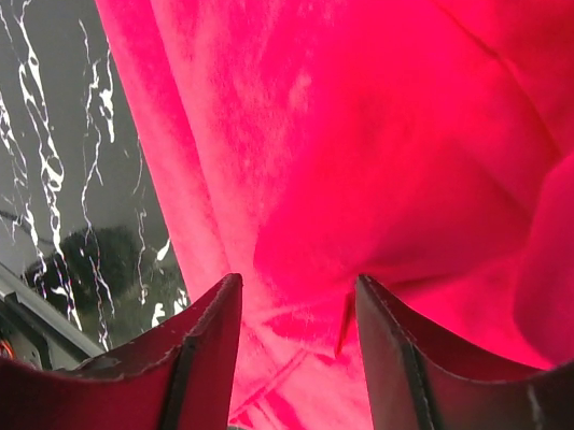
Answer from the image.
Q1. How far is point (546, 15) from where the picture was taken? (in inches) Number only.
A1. 3.4

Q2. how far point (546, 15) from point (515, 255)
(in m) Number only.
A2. 0.062

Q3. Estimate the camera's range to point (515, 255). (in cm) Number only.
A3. 11.7

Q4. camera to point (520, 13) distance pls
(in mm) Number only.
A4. 90

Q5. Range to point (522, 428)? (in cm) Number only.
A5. 4.3

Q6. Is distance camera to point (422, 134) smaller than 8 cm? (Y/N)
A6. N

